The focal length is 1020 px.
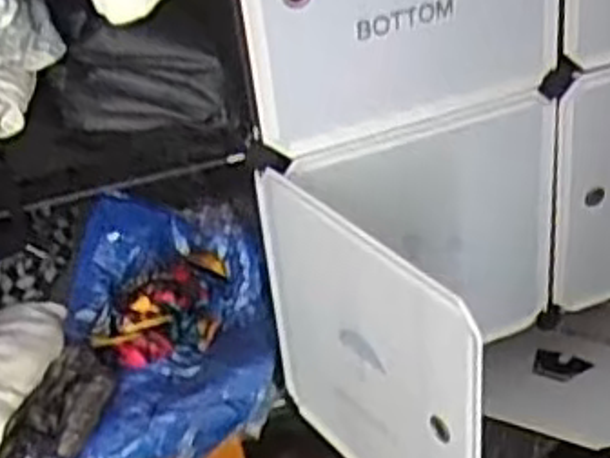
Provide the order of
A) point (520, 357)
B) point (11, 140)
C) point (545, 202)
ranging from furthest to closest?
point (520, 357) → point (545, 202) → point (11, 140)

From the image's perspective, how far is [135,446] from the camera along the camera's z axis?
118.3cm

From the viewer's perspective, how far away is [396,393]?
41.04 inches

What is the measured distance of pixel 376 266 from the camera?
96.0 centimetres

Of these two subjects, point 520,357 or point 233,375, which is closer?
point 233,375

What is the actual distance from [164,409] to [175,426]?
1.75 inches

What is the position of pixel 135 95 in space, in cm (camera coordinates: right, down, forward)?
(-17.8, -14.0, 110.8)

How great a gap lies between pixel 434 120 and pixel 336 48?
0.154m

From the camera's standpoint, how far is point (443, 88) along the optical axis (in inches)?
47.40

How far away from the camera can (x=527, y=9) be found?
1.159 metres

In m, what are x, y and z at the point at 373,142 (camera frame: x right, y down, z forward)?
(0.077, -0.097, 1.146)

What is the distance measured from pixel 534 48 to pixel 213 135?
0.380 metres

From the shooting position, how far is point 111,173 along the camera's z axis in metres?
1.118

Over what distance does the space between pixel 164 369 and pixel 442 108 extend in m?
0.474

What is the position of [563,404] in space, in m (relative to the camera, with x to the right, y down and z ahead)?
(0.415, 0.281, 1.597)

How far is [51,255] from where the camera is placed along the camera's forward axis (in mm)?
1374

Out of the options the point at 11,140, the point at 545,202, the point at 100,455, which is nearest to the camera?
the point at 11,140

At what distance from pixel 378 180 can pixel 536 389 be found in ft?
1.925

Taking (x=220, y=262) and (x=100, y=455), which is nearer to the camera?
(x=100, y=455)

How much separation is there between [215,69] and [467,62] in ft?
0.961

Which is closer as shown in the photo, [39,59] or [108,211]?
[39,59]

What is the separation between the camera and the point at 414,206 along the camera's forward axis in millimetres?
1220

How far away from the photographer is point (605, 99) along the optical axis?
4.061 ft
